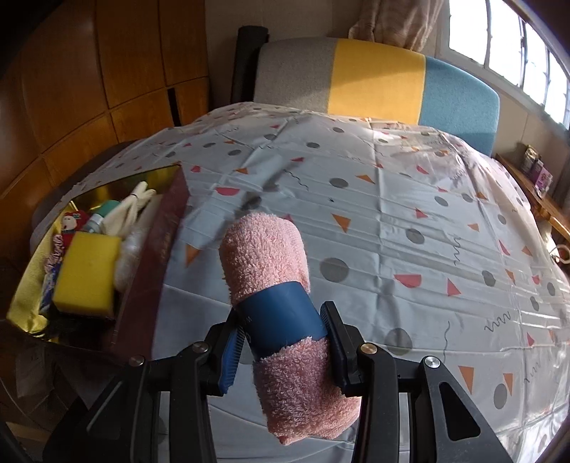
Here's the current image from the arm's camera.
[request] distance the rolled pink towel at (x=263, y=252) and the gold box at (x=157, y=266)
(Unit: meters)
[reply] 0.149 meters
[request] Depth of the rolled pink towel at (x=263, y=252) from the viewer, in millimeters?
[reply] 105 millimeters
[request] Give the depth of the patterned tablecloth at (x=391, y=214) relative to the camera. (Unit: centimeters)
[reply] 28.7 centimeters
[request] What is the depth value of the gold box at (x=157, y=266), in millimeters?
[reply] 195 millimeters
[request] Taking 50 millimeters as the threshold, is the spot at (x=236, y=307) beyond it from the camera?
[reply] yes
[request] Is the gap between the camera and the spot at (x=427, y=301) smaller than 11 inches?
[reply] yes
